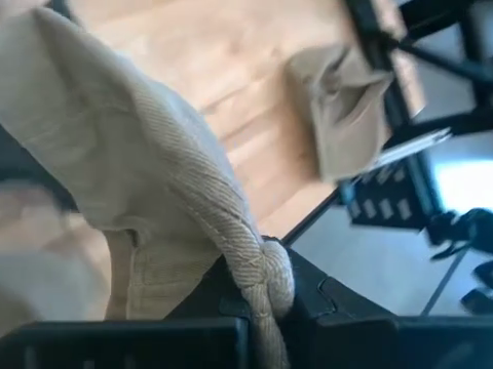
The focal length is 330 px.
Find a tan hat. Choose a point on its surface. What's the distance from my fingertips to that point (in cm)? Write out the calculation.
Where the fingertips would meet: pixel (251, 246), depth ≈ 11.0 cm
Tan hat: pixel (337, 88), depth ≈ 55.1 cm
Ahead = object depth − fingertip depth = 55.1 − 11.0 = 44.1 cm
Right of the fingertips ≈ 18.4 cm
Down from the fingertips ≈ -18.5 cm
Distance = √(ahead² + right² + down²) = √(44.1² + 18.4² + (-18.5)²) = 51.2 cm
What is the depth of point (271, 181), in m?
0.523
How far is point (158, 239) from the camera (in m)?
0.140
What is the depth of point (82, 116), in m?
0.140
